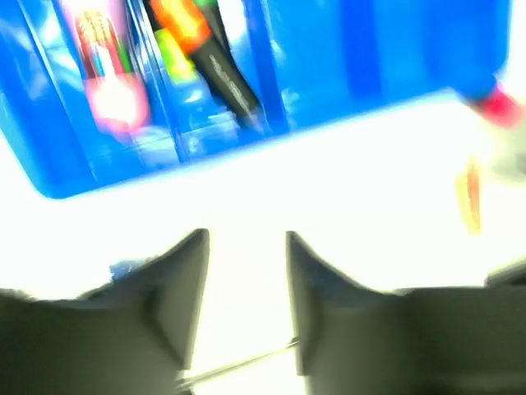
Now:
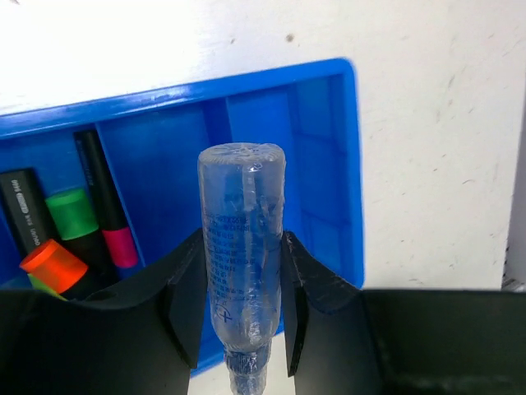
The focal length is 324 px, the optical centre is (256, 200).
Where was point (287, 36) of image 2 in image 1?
out of view
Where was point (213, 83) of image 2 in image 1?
out of view
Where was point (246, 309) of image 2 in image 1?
out of view
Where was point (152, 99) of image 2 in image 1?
out of view
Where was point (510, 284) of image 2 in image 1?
out of view
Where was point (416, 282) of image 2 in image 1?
out of view
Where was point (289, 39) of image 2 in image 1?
out of view
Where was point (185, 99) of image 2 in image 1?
out of view
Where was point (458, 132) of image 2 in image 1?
out of view
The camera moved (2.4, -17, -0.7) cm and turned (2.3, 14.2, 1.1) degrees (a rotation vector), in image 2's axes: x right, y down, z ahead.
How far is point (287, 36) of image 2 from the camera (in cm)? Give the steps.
In image 1: out of view, so can't triangulate
Depth ≈ 28.2 cm
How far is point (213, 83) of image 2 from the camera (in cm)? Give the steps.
In image 1: out of view, so can't triangulate
Depth ≈ 18.4 cm
